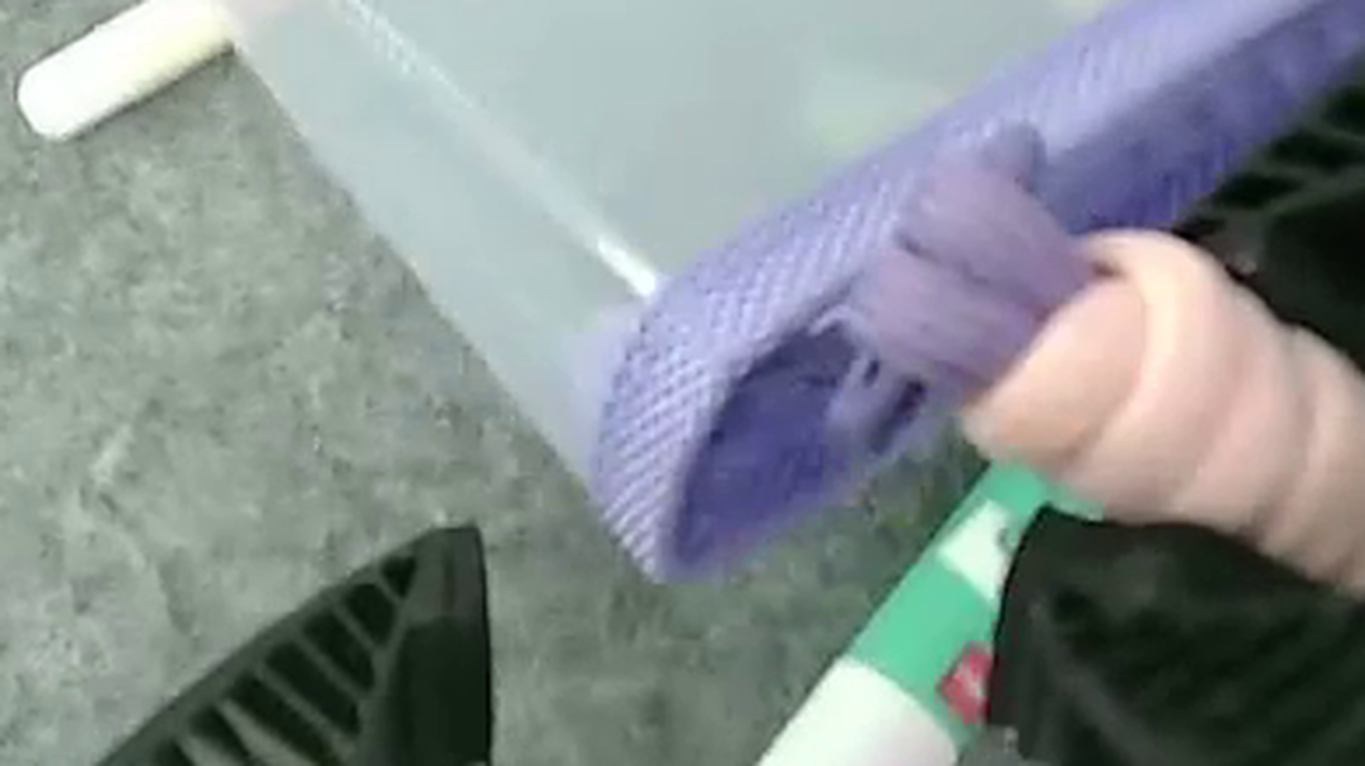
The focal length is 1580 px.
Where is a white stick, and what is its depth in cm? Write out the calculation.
Location: (173, 33)
Edges: (25, 116), (217, 7)
Apparent size = sqrt((217 - 25)**2 + (116 - 7)**2) = 221 px
Actual size ~ 3.2 cm
Distance from the camera = focal length * actual size / apparent size = 1580 * 3.2 / 221 = 22.9 cm
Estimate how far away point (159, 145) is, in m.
0.23
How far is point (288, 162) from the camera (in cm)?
23.2
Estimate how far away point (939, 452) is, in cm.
22.5
